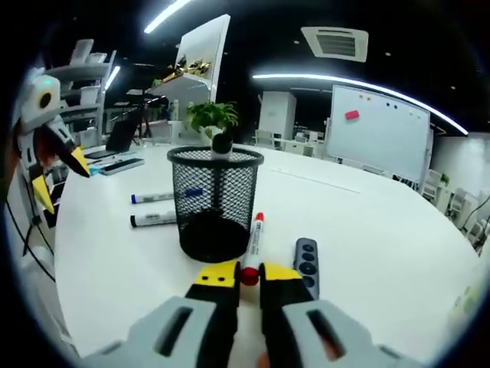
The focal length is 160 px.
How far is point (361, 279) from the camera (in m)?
0.117
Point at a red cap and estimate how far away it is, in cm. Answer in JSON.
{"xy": [249, 277], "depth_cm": 10.2}
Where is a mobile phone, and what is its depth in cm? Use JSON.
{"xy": [125, 165], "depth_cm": 38.4}
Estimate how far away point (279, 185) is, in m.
0.383
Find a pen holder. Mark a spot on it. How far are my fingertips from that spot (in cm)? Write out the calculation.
Where the fingertips would meet: pixel (265, 250), depth ~ 12.8 cm
Pen holder: pixel (213, 218), depth ~ 12.4 cm
Forward = object depth - fingertip depth = 12.4 - 12.8 = -0.4 cm
Right of the fingertips ~ -4.2 cm
Down from the fingertips ~ -2.8 cm
Distance = sqrt(forward**2 + right**2 + down**2) = sqrt((-0.4)**2 + (-4.2)**2 + (-2.8)**2) = 5.1 cm
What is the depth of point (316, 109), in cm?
508.8
